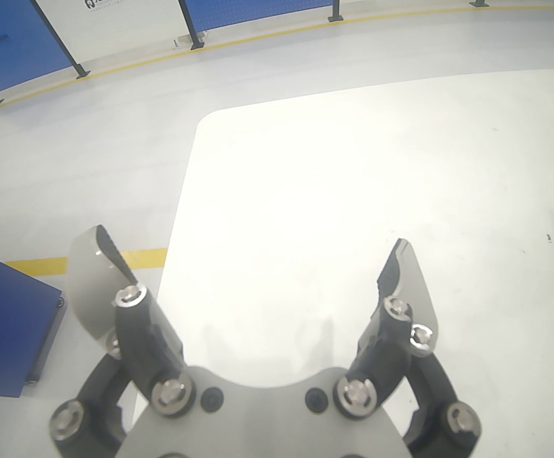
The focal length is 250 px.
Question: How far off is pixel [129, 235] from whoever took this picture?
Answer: About 51.1 inches.

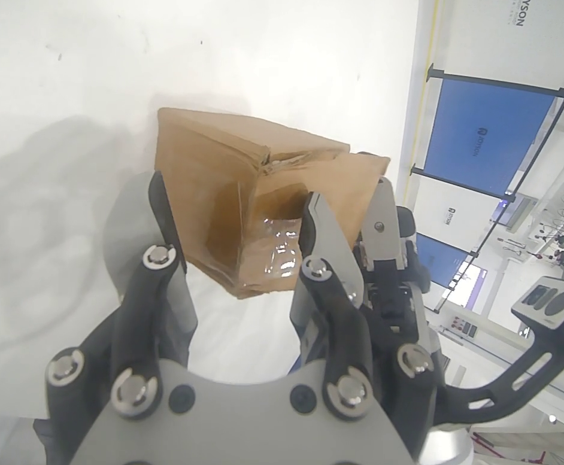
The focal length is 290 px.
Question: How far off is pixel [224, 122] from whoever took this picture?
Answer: About 5.8 inches.

